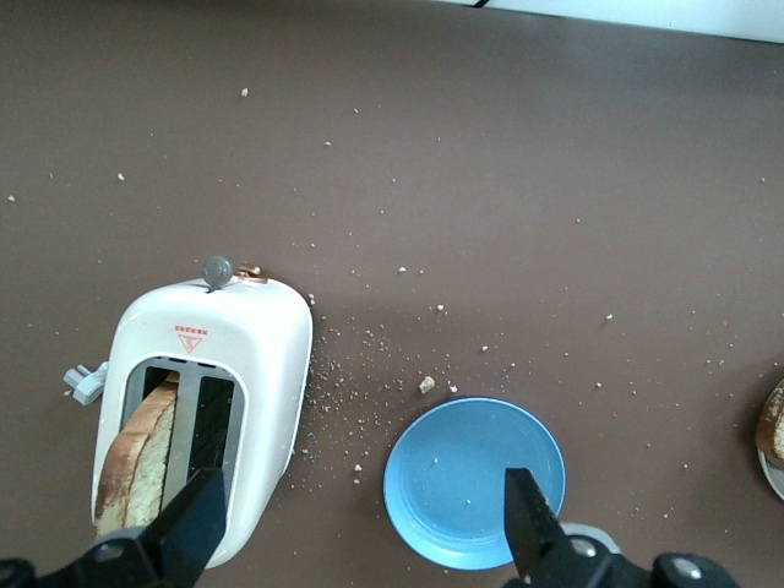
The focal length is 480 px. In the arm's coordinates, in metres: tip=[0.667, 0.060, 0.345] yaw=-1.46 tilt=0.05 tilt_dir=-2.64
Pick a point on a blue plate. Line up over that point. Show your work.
Blue plate: at (447, 464)
Where the gripper would land: (380, 314)
Error right in the picture ≈ 0.071 m
Error up in the picture ≈ -0.170 m
Picture right, in the arm's axes = (cos(yaw), sin(yaw)) = (cos(-1.46), sin(-1.46)) = (0.111, -0.994)
Picture up, in the arm's axes = (-sin(yaw), cos(yaw)) = (0.994, 0.111)
Move = error right × picture right + error up × picture up = 0.071 × (0.111, -0.994) + (-0.170) × (0.994, 0.111) = (-0.161, -0.089) m
New position = tip + move = (0.667, 0.060) + (-0.161, -0.089) = (0.506, -0.029) m
Distance to move = √((-0.161)² + (-0.089)²) = 0.184 m
Already lined up (within 0.02 m)? 0.184 ≥ 0.02, so no
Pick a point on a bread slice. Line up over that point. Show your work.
Bread slice: at (129, 496)
Where the gripper would land: (380, 314)
Error right in the picture ≈ -0.156 m
Error up in the picture ≈ -0.076 m
Picture right, in the arm's axes = (cos(yaw), sin(yaw)) = (cos(-1.46), sin(-1.46)) = (0.111, -0.994)
Picture up, in the arm's axes = (-sin(yaw), cos(yaw)) = (0.994, 0.111)
Move = error right × picture right + error up × picture up = -0.156 × (0.111, -0.994) + (-0.076) × (0.994, 0.111) = (-0.093, 0.147) m
New position = tip + move = (0.667, 0.060) + (-0.093, 0.147) = (0.574, 0.207) m
Distance to move = √((-0.093)² + 0.147²) = 0.174 m
Already lined up (within 0.02 m)? 0.174 ≥ 0.02, so no
